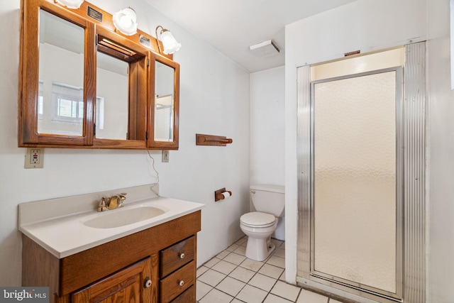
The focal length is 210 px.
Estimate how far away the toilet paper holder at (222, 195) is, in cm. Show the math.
Endpoints: (214, 198), (231, 192)
Real size ≈ 20.5 cm
Size in pixels = sqrt((231 - 214)^2 + (198 - 192)^2) = 18 px
Distance = focal length * real size / size in pixels = 210 * 20.5 / 18 = 239.2 cm
